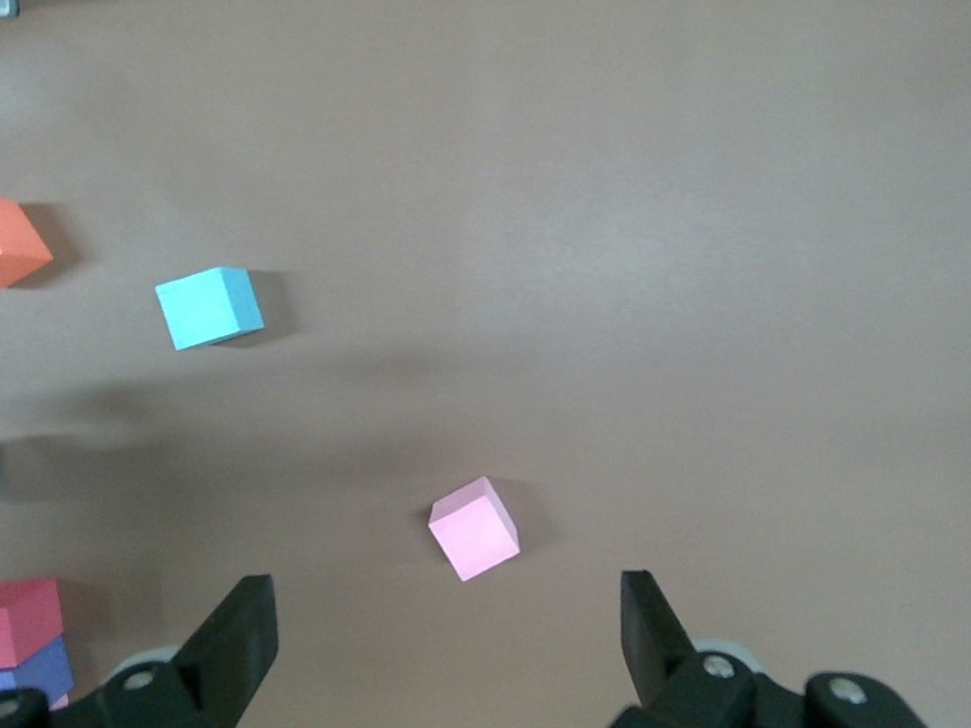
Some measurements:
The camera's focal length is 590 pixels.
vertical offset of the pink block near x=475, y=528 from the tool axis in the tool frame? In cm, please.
down: 12.4
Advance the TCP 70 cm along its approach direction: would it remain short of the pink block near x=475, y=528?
Nope
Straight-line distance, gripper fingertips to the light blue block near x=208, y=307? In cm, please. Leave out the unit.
43.1
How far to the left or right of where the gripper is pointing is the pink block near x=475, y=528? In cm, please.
right: 0.2
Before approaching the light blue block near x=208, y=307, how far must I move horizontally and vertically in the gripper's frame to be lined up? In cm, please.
left: 23.0 and up: 7.1
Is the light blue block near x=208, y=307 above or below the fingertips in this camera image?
Above
